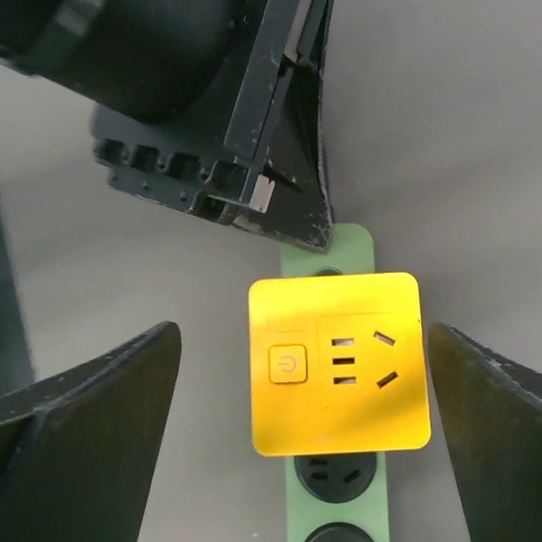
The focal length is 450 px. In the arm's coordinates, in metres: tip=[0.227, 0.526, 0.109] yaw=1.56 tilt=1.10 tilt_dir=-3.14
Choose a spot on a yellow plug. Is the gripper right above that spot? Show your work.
Yellow plug: at (338, 419)
Where the gripper would land: (303, 332)
Error right in the image ≈ 0.011 m
Error up in the image ≈ -0.028 m
Image right, in the arm's axes = (cos(yaw), sin(yaw)) = (cos(1.56), sin(1.56)) = (0.011, 1.000)
Image up, in the arm's axes = (-sin(yaw), cos(yaw)) = (-1.000, 0.011)
Move = error right · image right + error up · image up = 0.011 · (0.011, 1.000) + (-0.028) · (-1.000, 0.011) = (0.028, 0.011) m
New position = tip + move = (0.227, 0.526) + (0.028, 0.011) = (0.255, 0.537) m
Length of the move = √(0.028² + 0.011²) = 0.030 m
Lined up (within 0.02 m)? 0.030 ≥ 0.02, so no
